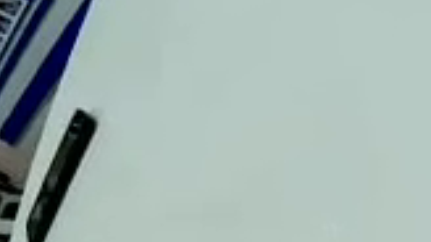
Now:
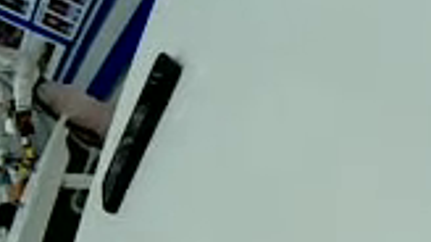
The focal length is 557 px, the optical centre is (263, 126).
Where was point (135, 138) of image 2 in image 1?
[53, 188]
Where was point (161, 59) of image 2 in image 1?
[77, 115]
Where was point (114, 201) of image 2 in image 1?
[38, 239]
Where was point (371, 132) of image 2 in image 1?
[238, 179]
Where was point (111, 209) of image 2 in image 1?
out of view
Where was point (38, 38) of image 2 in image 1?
out of view
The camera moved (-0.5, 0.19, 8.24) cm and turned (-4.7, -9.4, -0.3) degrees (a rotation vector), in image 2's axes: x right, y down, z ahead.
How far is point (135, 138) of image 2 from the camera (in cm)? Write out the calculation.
In image 1: (53, 188)
Lens distortion: too large to triangulate
Depth by eye ≈ 50.3 cm
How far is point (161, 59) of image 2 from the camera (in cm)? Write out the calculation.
In image 1: (77, 115)
Lens distortion: too large to triangulate
Depth by eye ≈ 52.8 cm
